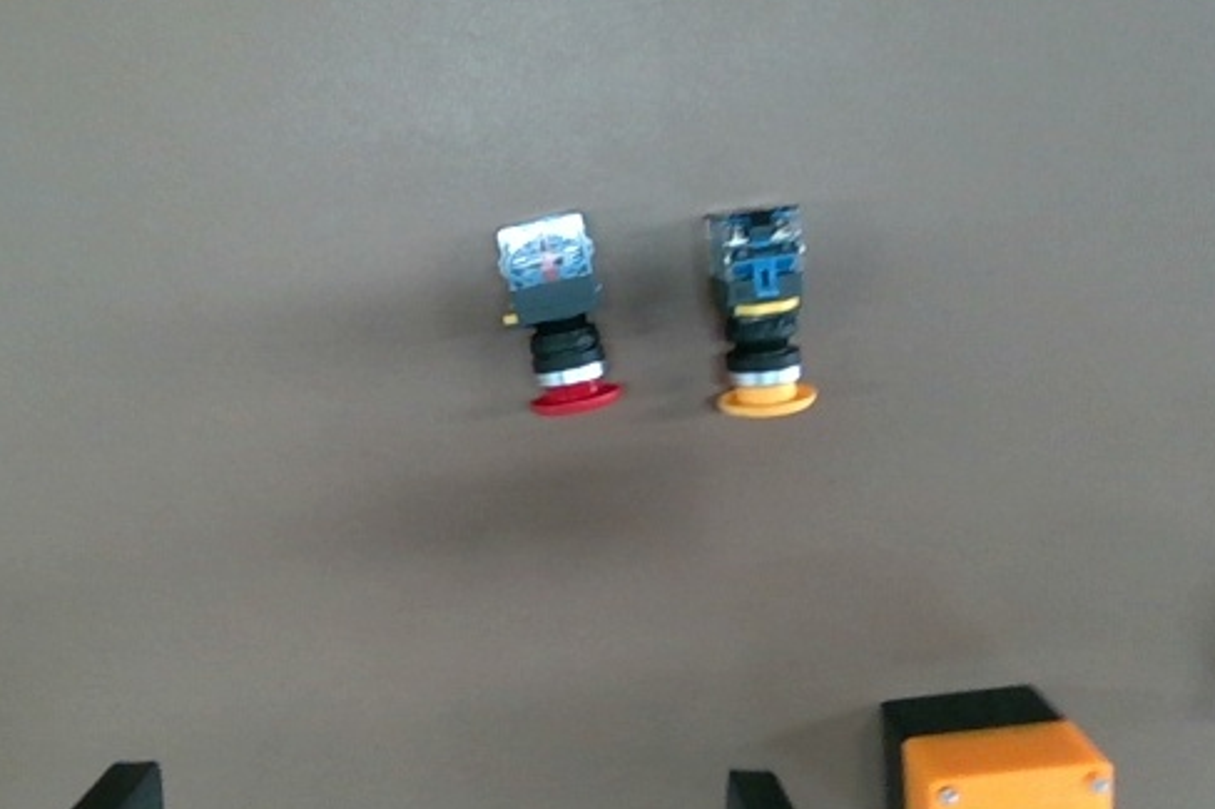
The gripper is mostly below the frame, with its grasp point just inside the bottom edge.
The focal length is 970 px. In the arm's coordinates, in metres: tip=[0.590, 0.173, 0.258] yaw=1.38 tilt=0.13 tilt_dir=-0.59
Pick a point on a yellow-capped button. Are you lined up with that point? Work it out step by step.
Yellow-capped button: pixel (760, 309)
Spot straight below the gripper: (516, 439)
Offset right in the image ≈ 0.095 m
Offset up in the image ≈ 0.058 m
Image right, in the arm's axes = (cos(yaw), sin(yaw)) = (cos(1.38), sin(1.38)) = (0.190, 0.982)
Image up, in the arm's axes = (-sin(yaw), cos(yaw)) = (-0.982, 0.190)
Move = offset right × image right + offset up × image up = 0.095 × (0.190, 0.982) + 0.058 × (-0.982, 0.190) = (-0.039, 0.104) m
Target = tip + move = (0.590, 0.173) + (-0.039, 0.104) = (0.551, 0.277) m
Length of the move = √((-0.039)² + 0.104²) = 0.111 m
Lined up (within 0.02 m)? 0.111 ≥ 0.02, so no
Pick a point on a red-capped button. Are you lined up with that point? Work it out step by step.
Red-capped button: pixel (563, 314)
Spot straight below the gripper: (516, 439)
Offset right in the image ≈ 0.021 m
Offset up in the image ≈ 0.057 m
Image right, in the arm's axes = (cos(yaw), sin(yaw)) = (cos(1.38), sin(1.38)) = (0.190, 0.982)
Image up, in the arm's axes = (-sin(yaw), cos(yaw)) = (-0.982, 0.190)
Move = offset right × image right + offset up × image up = 0.021 × (0.190, 0.982) + 0.057 × (-0.982, 0.190) = (-0.052, 0.031) m
Target = tip + move = (0.590, 0.173) + (-0.052, 0.031) = (0.538, 0.204) m
Length of the move = √((-0.052)² + 0.031²) = 0.061 m
Lined up (within 0.02 m)? 0.061 ≥ 0.02, so no
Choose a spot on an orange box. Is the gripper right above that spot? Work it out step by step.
Orange box: pixel (994, 800)
Spot straight below the gripper: (516, 439)
Offset right in the image ≈ 0.195 m
Offset up in the image ≈ -0.139 m
Image right, in the arm's axes = (cos(yaw), sin(yaw)) = (cos(1.38), sin(1.38)) = (0.190, 0.982)
Image up, in the arm's axes = (-sin(yaw), cos(yaw)) = (-0.982, 0.190)
Move = offset right × image right + offset up × image up = 0.195 × (0.190, 0.982) + (-0.139) × (-0.982, 0.190) = (0.174, 0.165) m
Target = tip + move = (0.590, 0.173) + (0.174, 0.165) = (0.764, 0.338) m
Length of the move = √(0.174² + 0.165²) = 0.240 m
Lined up (within 0.02 m)? 0.240 ≥ 0.02, so no
